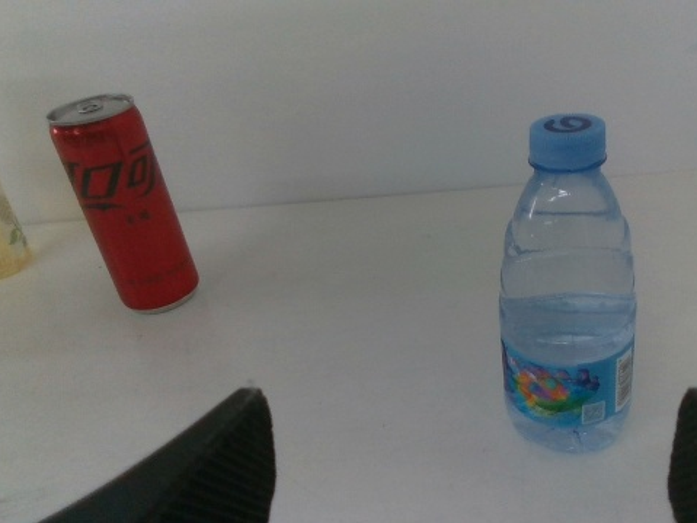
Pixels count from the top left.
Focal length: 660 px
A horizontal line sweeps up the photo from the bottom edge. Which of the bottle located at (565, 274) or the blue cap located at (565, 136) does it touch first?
the bottle
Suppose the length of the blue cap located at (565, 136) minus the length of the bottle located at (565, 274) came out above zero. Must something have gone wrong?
yes
